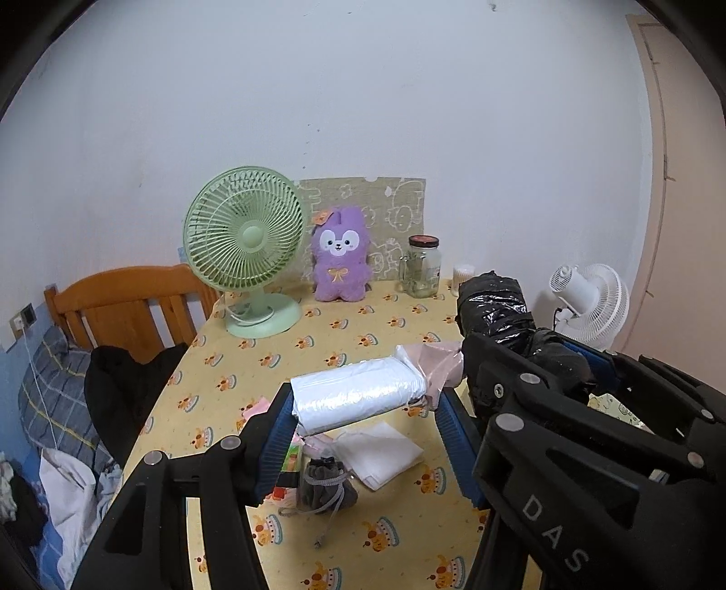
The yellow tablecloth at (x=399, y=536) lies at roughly 21.3 centimeters from the camera.
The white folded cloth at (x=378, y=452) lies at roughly 26.4 centimeters from the camera.
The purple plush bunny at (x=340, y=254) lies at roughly 61.2 centimeters from the camera.
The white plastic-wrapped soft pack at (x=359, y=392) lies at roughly 10.5 centimeters from the camera.
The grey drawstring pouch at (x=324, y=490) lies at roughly 22.8 centimeters from the camera.
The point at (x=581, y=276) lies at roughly 62.8 centimeters from the camera.
